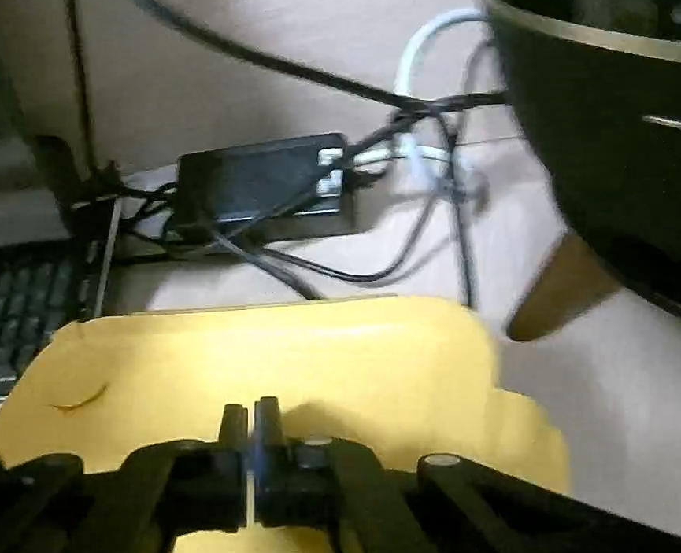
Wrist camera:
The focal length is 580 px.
The spot at 559,509 nearer to the lens than the spot at 552,6? Return JSON. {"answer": true}
the depth at the spot at 54,274 (cm)? Return JSON. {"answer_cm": 32.7}
Compute the depth of the spot at 549,311 in camera coordinates. (Unit: cm) Return JSON. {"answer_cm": 24.5}
Work out how far the spot at 552,6 is from the spot at 54,274. (Unit: cm) Return JSON. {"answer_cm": 30.7}
